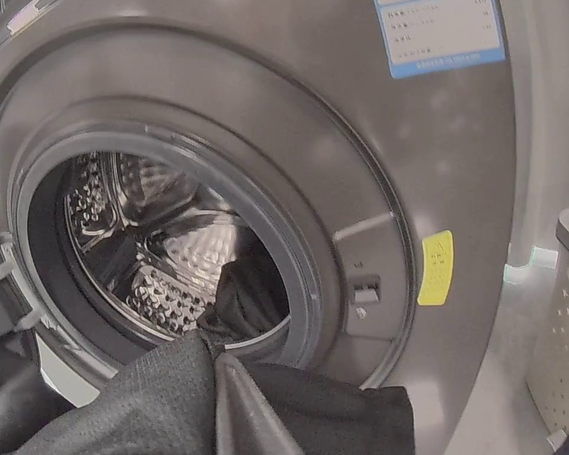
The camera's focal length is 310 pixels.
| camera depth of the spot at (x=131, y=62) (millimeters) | 160 |
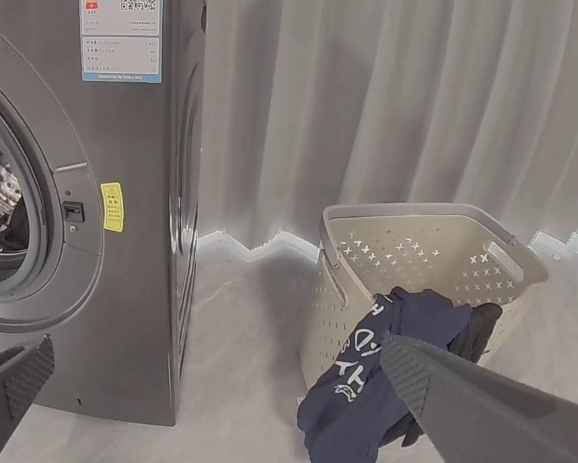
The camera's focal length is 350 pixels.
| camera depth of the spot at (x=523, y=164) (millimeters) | 1005 |
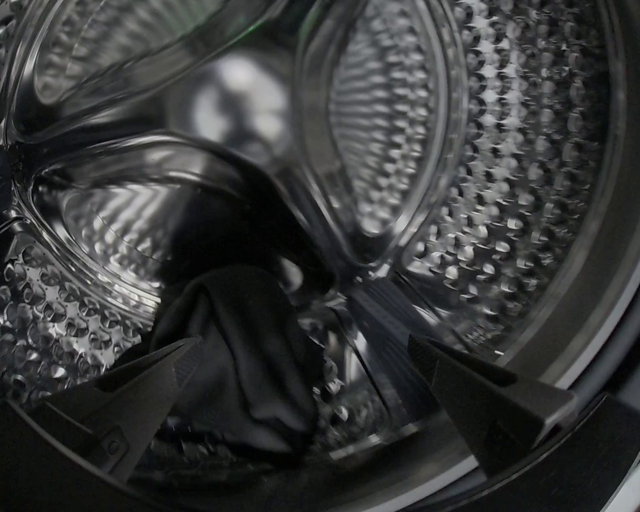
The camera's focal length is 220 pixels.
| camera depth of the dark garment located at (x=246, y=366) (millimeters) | 115 |
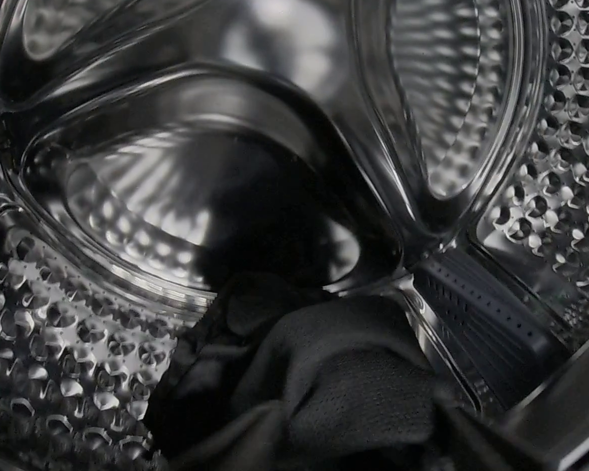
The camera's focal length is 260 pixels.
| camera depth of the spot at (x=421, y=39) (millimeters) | 157 |
